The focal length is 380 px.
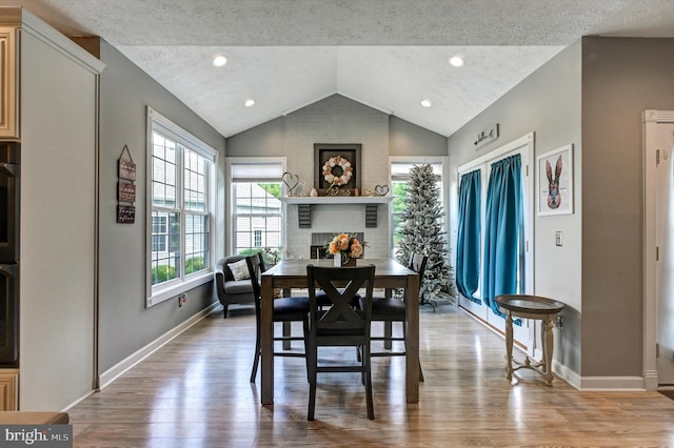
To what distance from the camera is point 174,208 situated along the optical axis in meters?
4.53

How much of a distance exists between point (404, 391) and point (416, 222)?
344cm

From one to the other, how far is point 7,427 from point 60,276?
5.19 feet

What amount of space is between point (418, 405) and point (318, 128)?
479cm

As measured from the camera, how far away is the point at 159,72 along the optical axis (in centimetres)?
379

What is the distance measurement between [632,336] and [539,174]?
1.51 m

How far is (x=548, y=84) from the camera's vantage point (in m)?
3.40

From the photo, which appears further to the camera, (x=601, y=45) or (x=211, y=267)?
(x=211, y=267)

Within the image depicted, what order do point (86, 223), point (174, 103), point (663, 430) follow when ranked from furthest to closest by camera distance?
1. point (174, 103)
2. point (86, 223)
3. point (663, 430)

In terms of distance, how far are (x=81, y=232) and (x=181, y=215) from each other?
6.64 ft

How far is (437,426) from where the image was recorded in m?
2.38

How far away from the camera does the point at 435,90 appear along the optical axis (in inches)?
195

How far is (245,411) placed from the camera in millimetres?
2578

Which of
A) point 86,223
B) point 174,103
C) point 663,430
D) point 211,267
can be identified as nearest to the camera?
point 663,430

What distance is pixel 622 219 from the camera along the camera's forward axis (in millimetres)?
2900

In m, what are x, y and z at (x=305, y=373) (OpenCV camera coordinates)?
(-0.26, 1.28, 3.25)

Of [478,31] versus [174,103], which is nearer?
[478,31]

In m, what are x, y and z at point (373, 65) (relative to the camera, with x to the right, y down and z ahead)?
(0.48, -2.09, 5.02)

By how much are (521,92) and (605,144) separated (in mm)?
1238

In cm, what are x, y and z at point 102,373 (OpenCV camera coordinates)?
(-182, 117, 296)

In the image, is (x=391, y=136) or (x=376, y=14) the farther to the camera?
(x=391, y=136)

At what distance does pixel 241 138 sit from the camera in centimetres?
643

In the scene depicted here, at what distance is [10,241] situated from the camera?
2.19 m
